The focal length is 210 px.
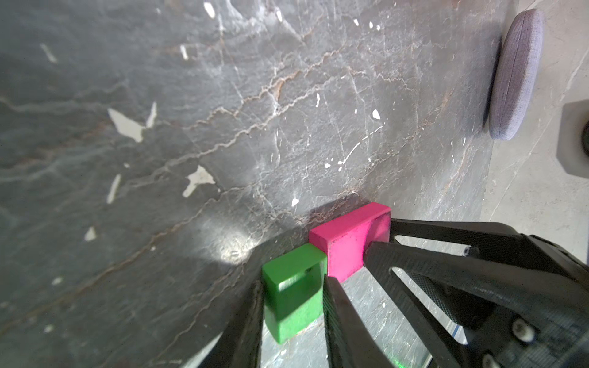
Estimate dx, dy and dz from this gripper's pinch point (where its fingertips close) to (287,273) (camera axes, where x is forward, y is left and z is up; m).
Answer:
(-0.008, 0.003, 0.012)

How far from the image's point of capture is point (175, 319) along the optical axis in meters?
0.073

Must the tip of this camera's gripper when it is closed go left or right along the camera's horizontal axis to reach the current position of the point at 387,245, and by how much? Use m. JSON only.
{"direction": "right", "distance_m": 0.050}

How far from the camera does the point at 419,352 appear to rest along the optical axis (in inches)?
11.60

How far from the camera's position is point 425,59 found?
0.159m

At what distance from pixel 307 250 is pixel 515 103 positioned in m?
0.347

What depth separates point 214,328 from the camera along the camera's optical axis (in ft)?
0.275

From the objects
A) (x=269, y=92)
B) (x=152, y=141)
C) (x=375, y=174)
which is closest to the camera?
(x=152, y=141)

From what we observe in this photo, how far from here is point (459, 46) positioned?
0.645 ft

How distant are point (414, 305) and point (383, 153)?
0.281 feet

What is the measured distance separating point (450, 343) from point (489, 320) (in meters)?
0.019

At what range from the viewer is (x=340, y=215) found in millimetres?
124

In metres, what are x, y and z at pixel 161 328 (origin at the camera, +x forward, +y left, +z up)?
(0.071, 0.046, -0.049)

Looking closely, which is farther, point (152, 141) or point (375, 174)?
point (375, 174)

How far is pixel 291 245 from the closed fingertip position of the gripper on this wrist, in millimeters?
20

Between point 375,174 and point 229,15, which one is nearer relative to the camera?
point 229,15

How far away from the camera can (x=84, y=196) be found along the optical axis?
5.4cm

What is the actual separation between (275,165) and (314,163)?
0.023m

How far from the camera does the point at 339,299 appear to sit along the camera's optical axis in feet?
0.253

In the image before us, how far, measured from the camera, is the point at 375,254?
0.112 meters

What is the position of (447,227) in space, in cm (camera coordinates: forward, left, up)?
(12.9, -9.6, -3.0)

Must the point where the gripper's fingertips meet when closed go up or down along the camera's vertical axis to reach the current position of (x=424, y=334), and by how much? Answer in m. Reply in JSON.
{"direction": "down", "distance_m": 0.021}

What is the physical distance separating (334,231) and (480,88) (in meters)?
0.304

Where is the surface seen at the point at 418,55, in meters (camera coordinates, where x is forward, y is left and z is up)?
(0.151, -0.091, 0.083)

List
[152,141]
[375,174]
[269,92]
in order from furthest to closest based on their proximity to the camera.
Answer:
[375,174]
[269,92]
[152,141]

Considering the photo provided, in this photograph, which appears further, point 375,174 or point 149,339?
point 375,174
